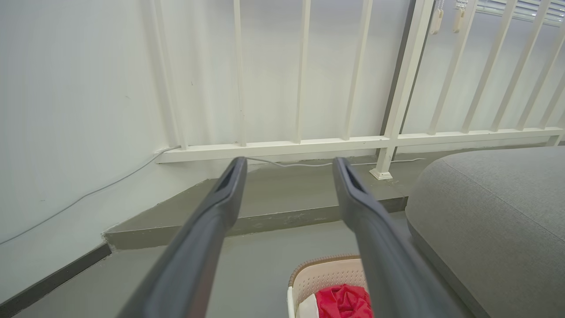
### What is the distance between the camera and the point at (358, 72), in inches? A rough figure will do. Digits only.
28

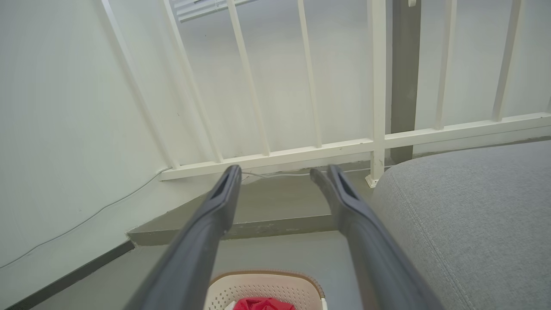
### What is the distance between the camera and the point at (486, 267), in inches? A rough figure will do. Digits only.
9

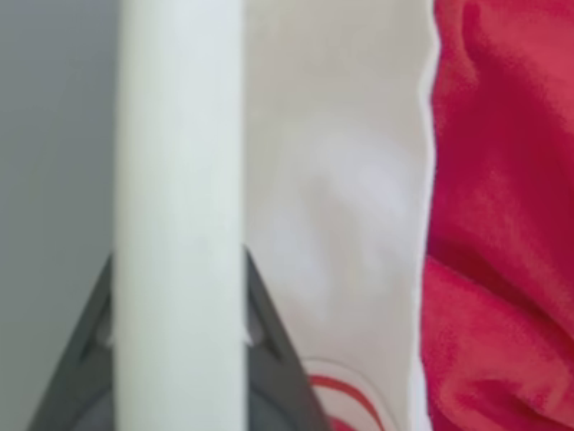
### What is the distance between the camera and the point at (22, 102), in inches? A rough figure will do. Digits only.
9

